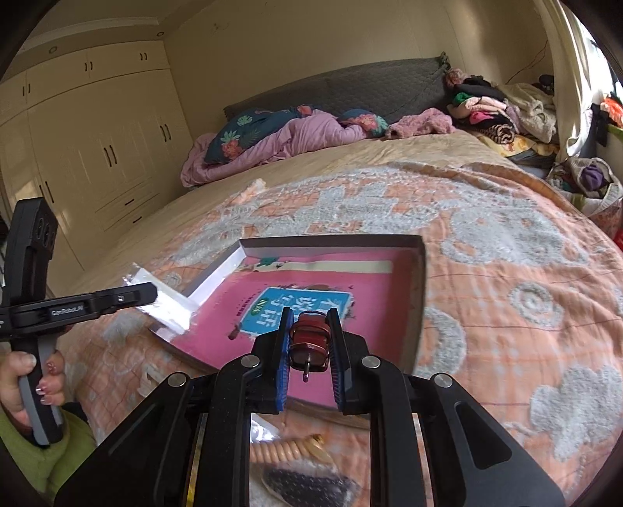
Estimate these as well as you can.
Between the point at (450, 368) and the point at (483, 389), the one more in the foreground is the point at (483, 389).
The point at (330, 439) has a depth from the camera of 149mm.
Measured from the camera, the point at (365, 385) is 67mm away.
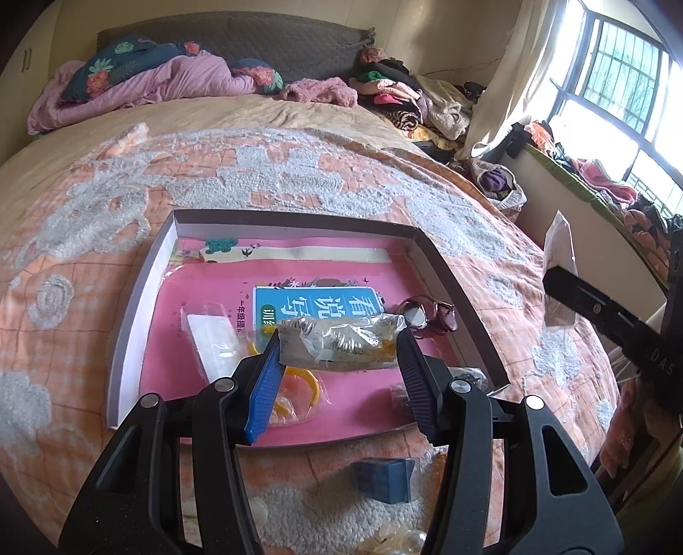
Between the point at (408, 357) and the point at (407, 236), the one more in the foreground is the point at (408, 357).
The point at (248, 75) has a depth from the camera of 1026mm.
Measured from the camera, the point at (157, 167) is 361mm away.
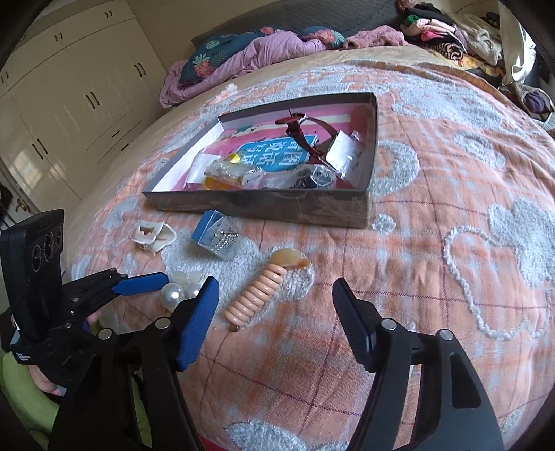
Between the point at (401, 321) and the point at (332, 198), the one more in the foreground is the point at (401, 321).
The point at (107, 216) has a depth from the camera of 390mm.
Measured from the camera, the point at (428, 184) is 152mm away.
